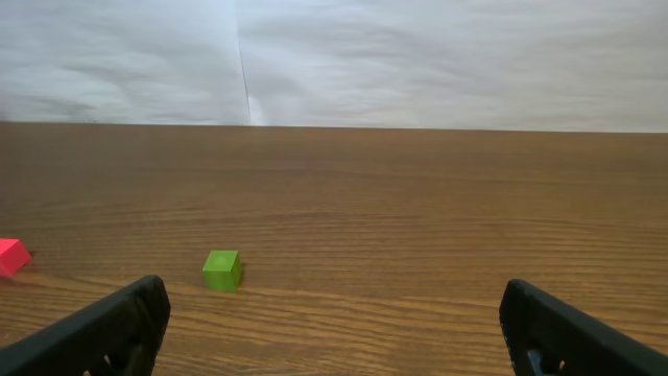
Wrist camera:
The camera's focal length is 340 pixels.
The Euclidean distance from the gripper fingertips to the green cube is 232 mm.
